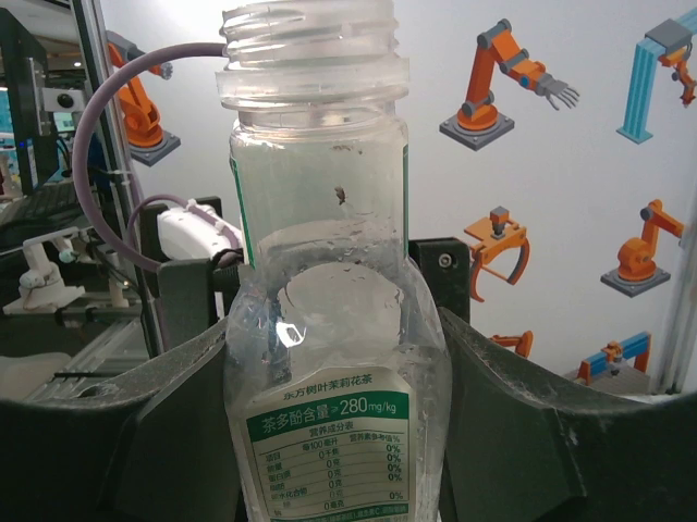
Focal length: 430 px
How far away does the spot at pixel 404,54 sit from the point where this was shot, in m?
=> approximately 0.685 m
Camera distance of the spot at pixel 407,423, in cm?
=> approximately 10.3 cm
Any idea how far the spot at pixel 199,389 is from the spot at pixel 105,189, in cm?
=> approximately 77.5 cm
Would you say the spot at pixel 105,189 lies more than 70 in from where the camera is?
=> no
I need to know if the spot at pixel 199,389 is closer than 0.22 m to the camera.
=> yes
